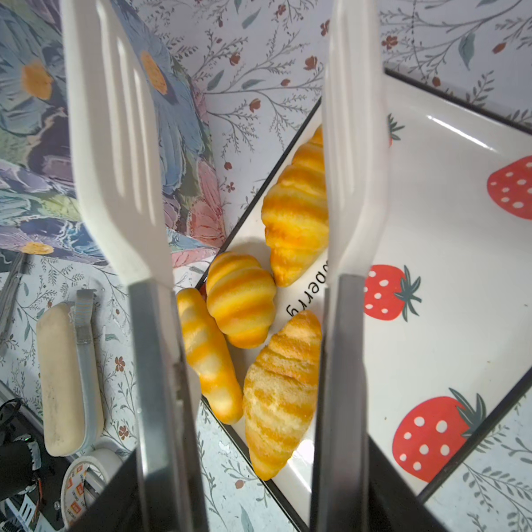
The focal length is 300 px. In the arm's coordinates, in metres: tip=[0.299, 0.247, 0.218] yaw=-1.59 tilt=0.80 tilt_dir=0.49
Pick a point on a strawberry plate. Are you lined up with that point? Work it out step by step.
Strawberry plate: pixel (522, 228)
Where the gripper would land, going straight down: (354, 361)
Offset right in the image ~ 0.133 m
Offset up in the image ~ 0.099 m
Image right, in the arm's axes = (cos(yaw), sin(yaw)) = (cos(-1.59), sin(-1.59)) = (-0.019, -1.000)
Image up, in the arm's axes = (-sin(yaw), cos(yaw)) = (1.000, -0.019)
Move = offset right * image right + offset up * image up = 0.133 * (-0.019, -1.000) + 0.099 * (1.000, -0.019) = (0.096, -0.135) m
Target = tip + move = (0.299, 0.247) + (0.096, -0.135) = (0.395, 0.112) m
Length of the move = sqrt(0.096**2 + (-0.135)**2) = 0.166 m
Lined up (within 0.02 m)? 0.166 >= 0.02, so no
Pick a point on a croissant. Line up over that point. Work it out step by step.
Croissant: pixel (282, 375)
Where the gripper would land, going straight down: (354, 361)
Offset right in the image ~ -0.053 m
Offset up in the image ~ -0.008 m
Image right, in the arm's axes = (cos(yaw), sin(yaw)) = (cos(-1.59), sin(-1.59)) = (-0.019, -1.000)
Image up, in the arm's axes = (-sin(yaw), cos(yaw)) = (1.000, -0.019)
Move = offset right * image right + offset up * image up = -0.053 * (-0.019, -1.000) + (-0.008) * (1.000, -0.019) = (-0.007, 0.053) m
Target = tip + move = (0.299, 0.247) + (-0.007, 0.053) = (0.292, 0.300) m
Length of the move = sqrt((-0.007)**2 + 0.053**2) = 0.053 m
Lined up already (within 0.02 m)? 0.053 >= 0.02, so no
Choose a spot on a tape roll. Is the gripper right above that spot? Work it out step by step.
Tape roll: pixel (90, 471)
Where the gripper would land, going straight down: (354, 361)
Offset right in the image ~ -0.331 m
Offset up in the image ~ -0.137 m
Image right, in the arm's axes = (cos(yaw), sin(yaw)) = (cos(-1.59), sin(-1.59)) = (-0.019, -1.000)
Image up, in the arm's axes = (-sin(yaw), cos(yaw)) = (1.000, -0.019)
Move = offset right * image right + offset up * image up = -0.331 * (-0.019, -1.000) + (-0.137) * (1.000, -0.019) = (-0.131, 0.334) m
Target = tip + move = (0.299, 0.247) + (-0.131, 0.334) = (0.168, 0.581) m
Length of the move = sqrt((-0.131)**2 + 0.334**2) = 0.359 m
Lined up (within 0.02 m)? 0.359 >= 0.02, so no
